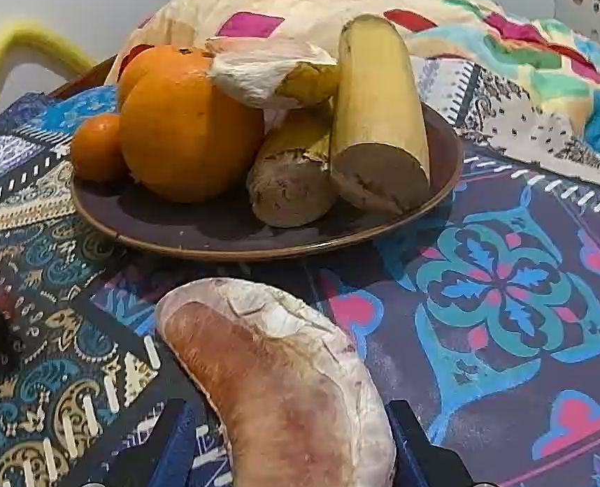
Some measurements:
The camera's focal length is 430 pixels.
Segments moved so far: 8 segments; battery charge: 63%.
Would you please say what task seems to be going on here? The gripper seems to be picking up or moving a peeled, curved segment near a plate of fruit.
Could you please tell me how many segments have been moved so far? So far, 8 segments have been moved.
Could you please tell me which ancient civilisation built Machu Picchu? Machu Picchu was built by the Inca civilisation.
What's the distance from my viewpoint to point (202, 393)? 0.125 m, roughly.
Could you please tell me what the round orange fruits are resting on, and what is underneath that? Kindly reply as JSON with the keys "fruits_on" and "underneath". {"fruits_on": "dark plate", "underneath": "patterned cloth"}
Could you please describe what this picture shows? A curved, pale-edged pinkish-brown segment sits between the gripper's fingers in front of a dark plate holding orange fruits, cut yellowish cylindrical pieces and another pale segment, all on a colourful patterned cloth.
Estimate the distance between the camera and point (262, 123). I'd say 0.178 m.
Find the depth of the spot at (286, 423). 0.100 m.
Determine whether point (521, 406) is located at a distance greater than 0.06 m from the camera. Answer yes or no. yes
